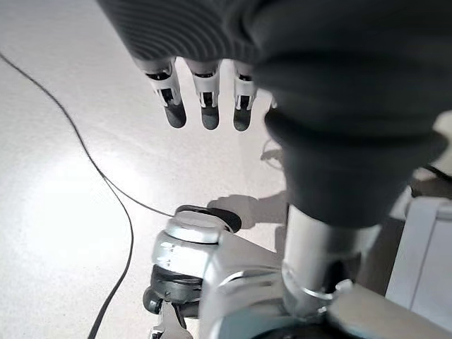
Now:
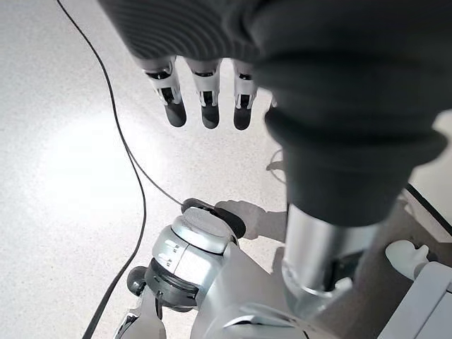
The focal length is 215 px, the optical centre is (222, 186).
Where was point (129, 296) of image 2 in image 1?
[149, 319]
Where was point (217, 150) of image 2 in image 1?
[194, 155]
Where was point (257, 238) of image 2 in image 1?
[254, 226]
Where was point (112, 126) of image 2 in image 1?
[85, 160]
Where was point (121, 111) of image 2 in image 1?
[90, 144]
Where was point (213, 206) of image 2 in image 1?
[205, 207]
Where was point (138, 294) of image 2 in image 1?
[157, 311]
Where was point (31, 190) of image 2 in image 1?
[21, 245]
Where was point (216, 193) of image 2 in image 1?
[205, 195]
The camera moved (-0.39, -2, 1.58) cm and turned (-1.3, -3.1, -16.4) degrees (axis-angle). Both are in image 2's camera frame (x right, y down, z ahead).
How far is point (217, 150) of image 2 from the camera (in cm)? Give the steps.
In image 1: (194, 155)
Lens distortion: small
Corrected for the turn = (194, 155) rotated by (1.3, 3.1, 16.4) degrees = (216, 145)
Disparity in y = 145 - 150 = -5 px, too small to triangulate
Depth by eye ≈ 64.3 cm
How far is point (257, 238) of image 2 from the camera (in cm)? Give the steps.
In image 1: (254, 226)
Lens distortion: small
Corrected for the turn = (254, 226) rotated by (1.3, 3.1, 16.4) degrees = (254, 230)
Disparity in y = 230 - 238 = -8 px, too small to triangulate
Depth by eye ≈ 65.7 cm
